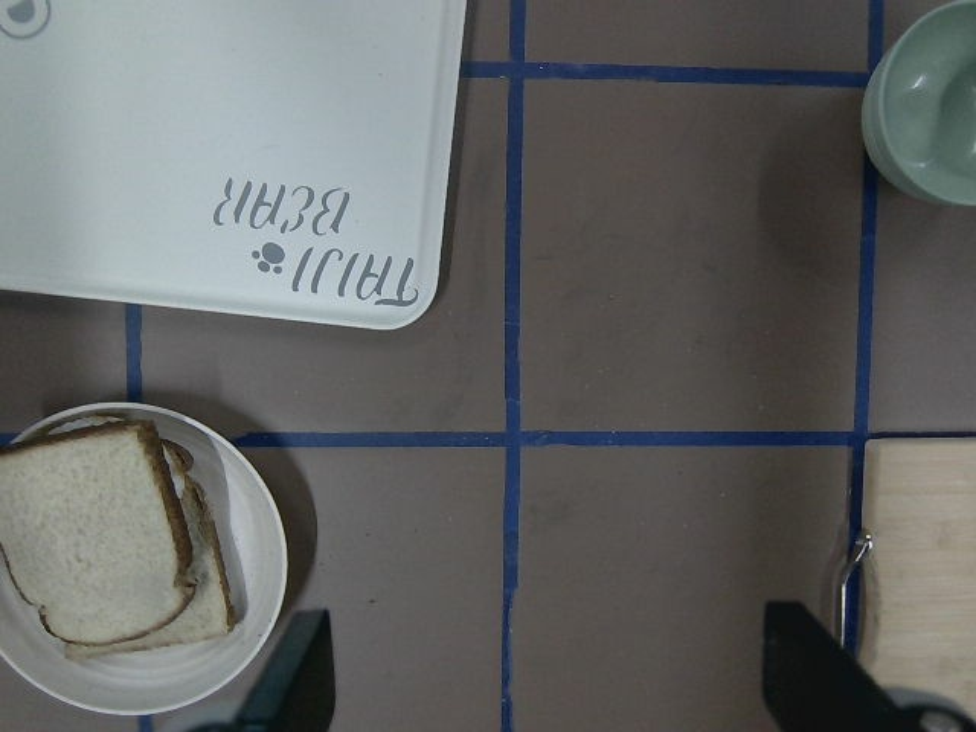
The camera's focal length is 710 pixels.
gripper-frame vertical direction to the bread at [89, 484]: down
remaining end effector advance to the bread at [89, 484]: 0.25 metres
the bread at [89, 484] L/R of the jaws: left
